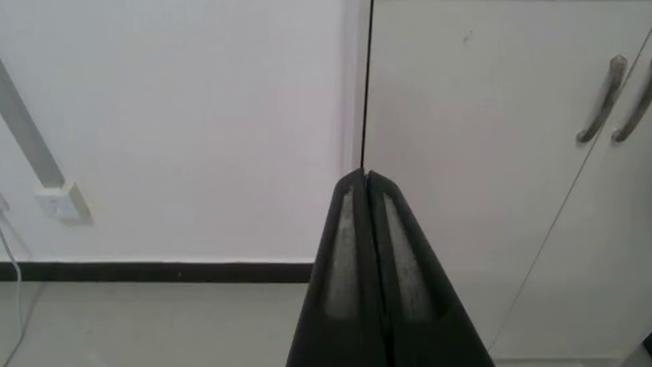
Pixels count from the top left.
Give me the range from the camera to the surface at x=99, y=152. I need it in meters. Just the number. Answer: 0.857
What depth would a depth sensor at the camera report for the surface at x=556, y=111? I need it in meters. Just the number. Answer: 0.464
Guess how far the surface at x=224, y=108 is from the lens. I need it in meters. Just the number. Answer: 0.797
From where the camera sits, does the surface at x=84, y=178 lie nearer than the surface at x=571, y=27? Answer: no
what depth is the surface at x=379, y=130 at
I need it in meters. Just the number. Answer: 0.472
Length of the straight line joining the surface at x=84, y=178 and the surface at x=224, y=108? I need it in meters. Just the number. Answer: 0.354
Depth estimate for the surface at x=428, y=115, please. I need it in meters. Just the number. Answer: 0.462
